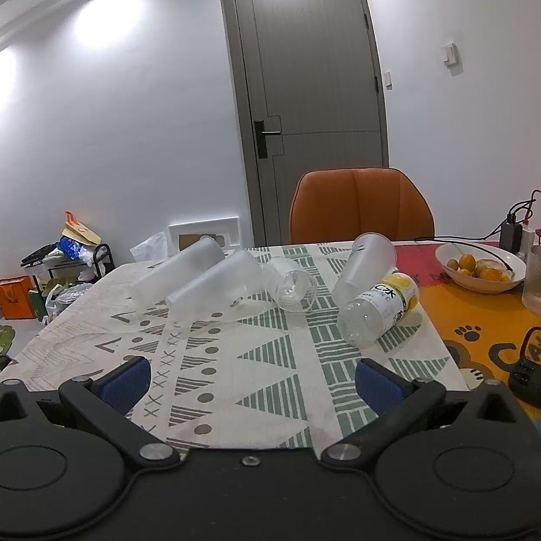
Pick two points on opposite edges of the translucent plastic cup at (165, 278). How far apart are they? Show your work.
Physical size ≈ 19.0 cm
Edge pixels: (133, 300), (217, 244)
Size in the image = √((217 − 133)² + (300 − 244)²) = 101 px
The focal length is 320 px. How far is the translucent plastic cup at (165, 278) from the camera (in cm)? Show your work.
Depth = focal length × physical size ÷ size in the image = 320 × 19.0 ÷ 101 = 60.2 cm
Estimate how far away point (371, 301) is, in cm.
37.8
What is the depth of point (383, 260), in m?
0.500
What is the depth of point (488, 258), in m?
0.517
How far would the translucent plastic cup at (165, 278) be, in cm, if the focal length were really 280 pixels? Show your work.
Depth = focal length × physical size ÷ size in the image = 280 × 19.0 ÷ 101 = 52.7 cm
